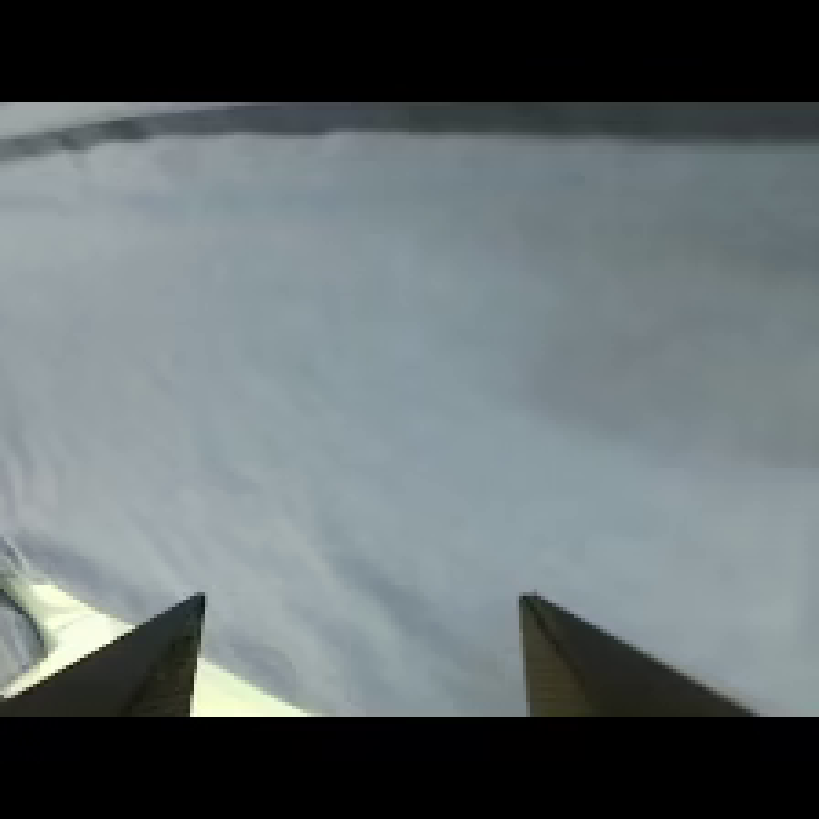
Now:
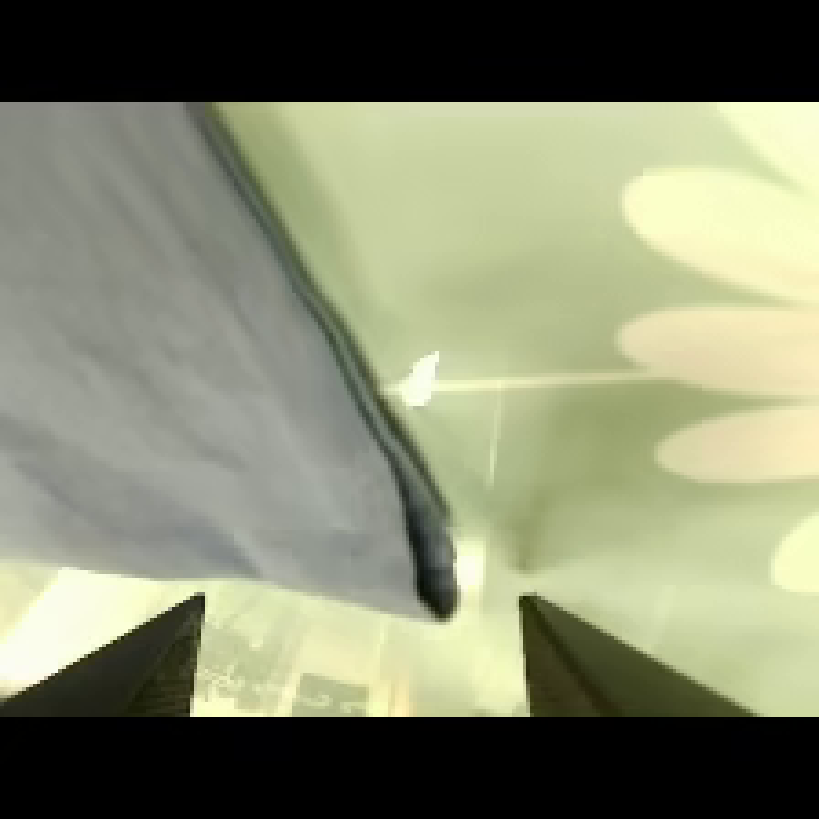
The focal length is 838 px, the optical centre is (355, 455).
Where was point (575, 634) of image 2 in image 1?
on the gripper
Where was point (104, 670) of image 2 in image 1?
on the gripper
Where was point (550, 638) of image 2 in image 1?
on the gripper
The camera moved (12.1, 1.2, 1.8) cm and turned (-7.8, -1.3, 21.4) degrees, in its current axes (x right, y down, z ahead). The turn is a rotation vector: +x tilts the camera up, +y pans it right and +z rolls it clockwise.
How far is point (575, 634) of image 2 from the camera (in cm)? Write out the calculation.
Match in image 1: it moves with the camera, so can't triangulate
Depth by eye: about 16.9 cm
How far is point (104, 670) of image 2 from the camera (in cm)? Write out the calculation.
Match in image 1: it moves with the camera, so can't triangulate
Depth by eye: about 14.8 cm
